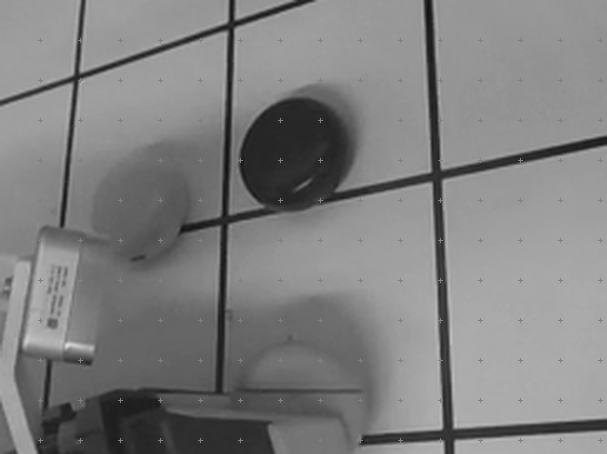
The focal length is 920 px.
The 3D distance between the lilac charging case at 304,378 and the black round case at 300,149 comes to 0.096 m.
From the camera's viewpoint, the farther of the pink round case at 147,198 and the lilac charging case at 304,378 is the pink round case.
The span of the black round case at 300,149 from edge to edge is 0.050 m.
